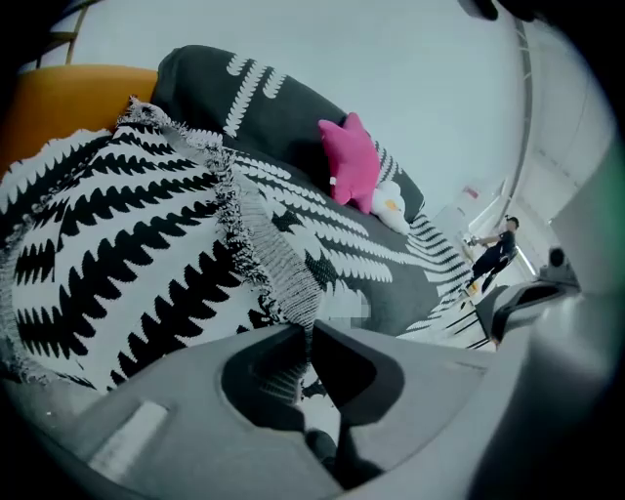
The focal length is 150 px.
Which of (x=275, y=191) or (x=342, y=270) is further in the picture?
(x=275, y=191)

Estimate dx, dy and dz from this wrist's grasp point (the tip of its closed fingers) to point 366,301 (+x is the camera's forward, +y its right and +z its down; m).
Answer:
(0.103, 0.075, 0.029)

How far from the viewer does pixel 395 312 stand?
0.25m

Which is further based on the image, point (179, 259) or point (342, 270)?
point (342, 270)

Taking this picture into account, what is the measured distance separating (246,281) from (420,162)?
3.750ft

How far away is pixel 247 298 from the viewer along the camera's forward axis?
0.418ft

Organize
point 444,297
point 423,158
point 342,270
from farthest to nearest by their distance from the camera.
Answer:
point 423,158 > point 444,297 > point 342,270

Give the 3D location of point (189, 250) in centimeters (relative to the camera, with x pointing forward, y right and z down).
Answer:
(10.6, -10.5, 0.2)

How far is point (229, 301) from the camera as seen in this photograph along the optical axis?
110mm

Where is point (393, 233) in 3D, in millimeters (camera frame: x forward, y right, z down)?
(576, 337, -59)

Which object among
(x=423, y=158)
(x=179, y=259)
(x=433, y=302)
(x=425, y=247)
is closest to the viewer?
(x=179, y=259)

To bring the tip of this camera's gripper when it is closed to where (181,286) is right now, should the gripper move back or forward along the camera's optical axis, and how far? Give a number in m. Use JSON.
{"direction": "back", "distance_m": 0.019}

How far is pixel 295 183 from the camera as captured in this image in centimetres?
34.9

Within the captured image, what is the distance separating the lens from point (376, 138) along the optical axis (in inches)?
23.06

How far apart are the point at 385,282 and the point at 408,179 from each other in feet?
2.74

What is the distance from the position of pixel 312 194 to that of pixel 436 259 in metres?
1.00

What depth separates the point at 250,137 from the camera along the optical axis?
0.38 meters

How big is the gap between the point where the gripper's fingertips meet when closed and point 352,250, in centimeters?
17.9

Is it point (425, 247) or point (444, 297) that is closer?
point (444, 297)

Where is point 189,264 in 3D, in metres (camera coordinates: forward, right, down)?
(0.102, -0.102, 0.013)

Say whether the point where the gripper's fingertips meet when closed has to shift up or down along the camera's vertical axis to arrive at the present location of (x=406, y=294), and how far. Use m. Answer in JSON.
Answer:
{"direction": "down", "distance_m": 0.059}

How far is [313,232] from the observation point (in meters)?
0.24

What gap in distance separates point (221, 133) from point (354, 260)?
504 millimetres

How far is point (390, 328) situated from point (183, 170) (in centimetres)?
43.2

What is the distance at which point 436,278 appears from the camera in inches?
22.21

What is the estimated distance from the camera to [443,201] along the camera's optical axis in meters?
1.19

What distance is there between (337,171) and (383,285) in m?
0.36
